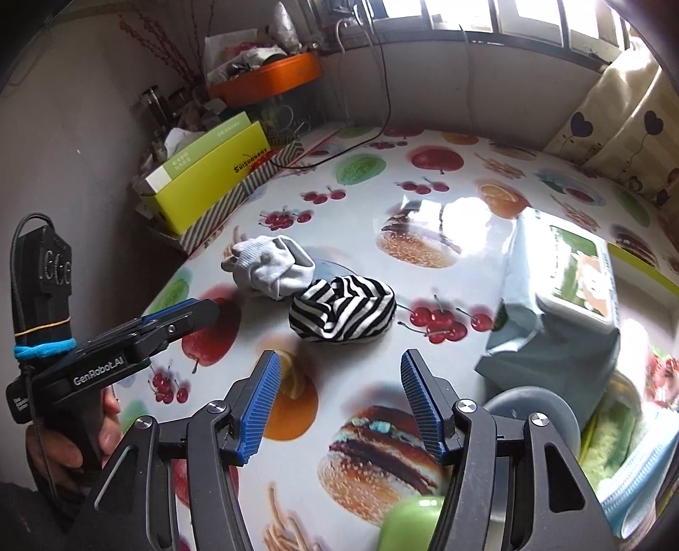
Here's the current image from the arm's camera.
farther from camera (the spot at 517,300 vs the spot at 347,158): spot at 347,158
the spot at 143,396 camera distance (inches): 8.8
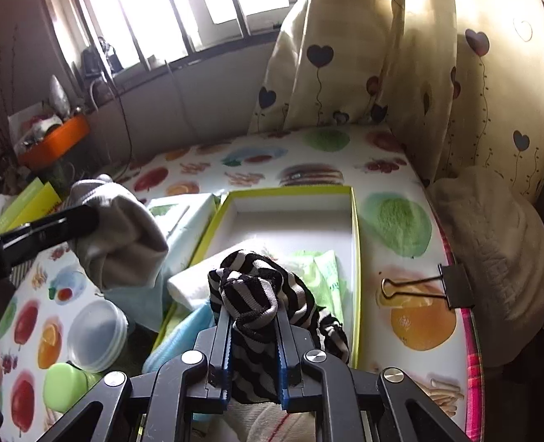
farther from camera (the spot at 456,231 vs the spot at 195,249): spot at 456,231
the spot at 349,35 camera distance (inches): 12.9
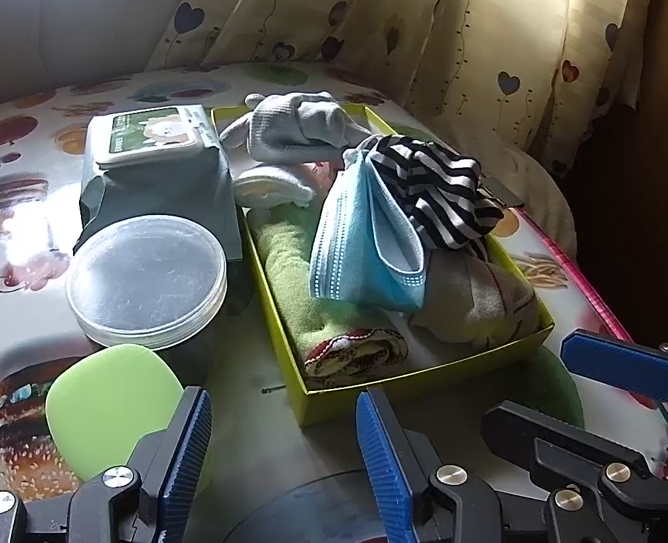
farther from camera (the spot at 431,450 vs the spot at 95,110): spot at 95,110
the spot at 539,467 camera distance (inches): 3.5
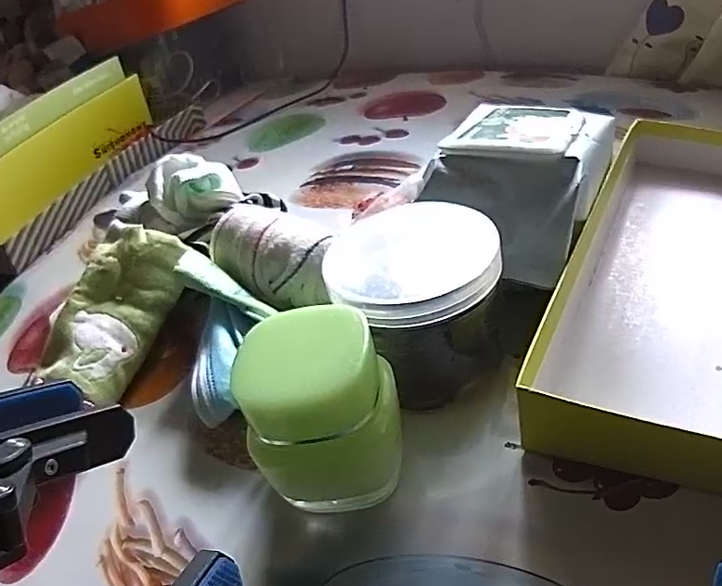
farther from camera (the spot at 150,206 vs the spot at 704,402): spot at 150,206
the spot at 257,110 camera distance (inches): 26.7
